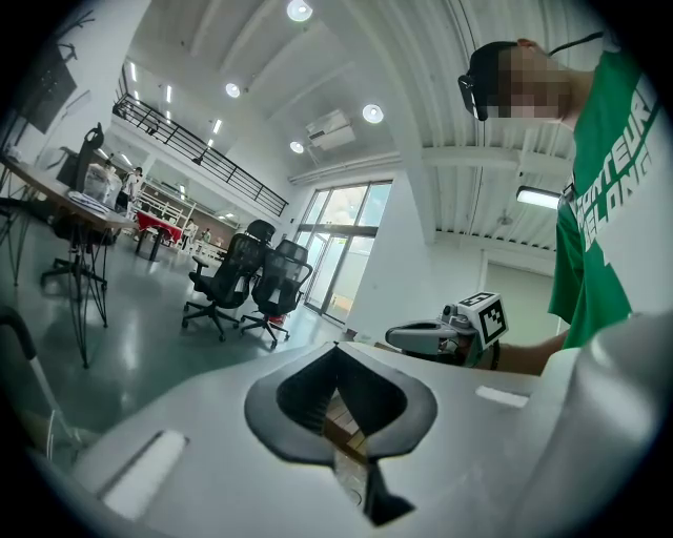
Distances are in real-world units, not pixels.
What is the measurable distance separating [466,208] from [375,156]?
3343mm

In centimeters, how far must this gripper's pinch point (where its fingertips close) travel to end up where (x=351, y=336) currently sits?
348.1

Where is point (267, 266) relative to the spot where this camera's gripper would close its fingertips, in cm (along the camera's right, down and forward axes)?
(-69.8, -4.6, 144.3)

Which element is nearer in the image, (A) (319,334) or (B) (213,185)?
(A) (319,334)

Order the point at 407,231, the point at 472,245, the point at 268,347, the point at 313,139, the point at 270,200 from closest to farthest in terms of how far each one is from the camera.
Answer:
the point at 268,347, the point at 472,245, the point at 407,231, the point at 313,139, the point at 270,200

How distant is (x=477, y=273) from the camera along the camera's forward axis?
230.4 centimetres

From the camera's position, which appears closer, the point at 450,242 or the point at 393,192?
the point at 450,242

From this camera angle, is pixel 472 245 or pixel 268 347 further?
pixel 472 245

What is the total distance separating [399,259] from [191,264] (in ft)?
16.423

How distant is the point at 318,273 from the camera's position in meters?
4.899

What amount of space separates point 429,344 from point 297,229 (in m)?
6.279

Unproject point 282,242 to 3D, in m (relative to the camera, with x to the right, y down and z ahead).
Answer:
(-0.526, -0.233, 1.529)

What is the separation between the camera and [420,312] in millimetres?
2702

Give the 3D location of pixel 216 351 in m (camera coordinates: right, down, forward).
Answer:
(-0.972, 0.703, 1.028)

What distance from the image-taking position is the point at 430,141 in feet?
4.206

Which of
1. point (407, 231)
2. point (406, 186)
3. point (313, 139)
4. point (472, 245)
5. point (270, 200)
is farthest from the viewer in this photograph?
point (270, 200)

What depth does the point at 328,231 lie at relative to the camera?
16.834ft

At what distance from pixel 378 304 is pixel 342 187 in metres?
4.457

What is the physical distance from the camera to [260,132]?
4.811 m

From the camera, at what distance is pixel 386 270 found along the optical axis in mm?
3349

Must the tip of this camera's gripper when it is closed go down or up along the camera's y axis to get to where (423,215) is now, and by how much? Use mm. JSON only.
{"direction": "up", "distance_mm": 842}

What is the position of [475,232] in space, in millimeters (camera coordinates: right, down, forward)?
(2577, -604, 2335)

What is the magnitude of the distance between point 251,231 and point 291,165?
672.3cm

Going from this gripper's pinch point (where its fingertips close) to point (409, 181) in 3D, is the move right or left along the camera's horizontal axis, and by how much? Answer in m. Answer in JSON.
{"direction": "right", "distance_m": 0.905}

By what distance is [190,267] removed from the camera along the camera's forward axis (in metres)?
2.950

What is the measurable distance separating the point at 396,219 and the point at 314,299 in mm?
3164

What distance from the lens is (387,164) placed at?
4.163m
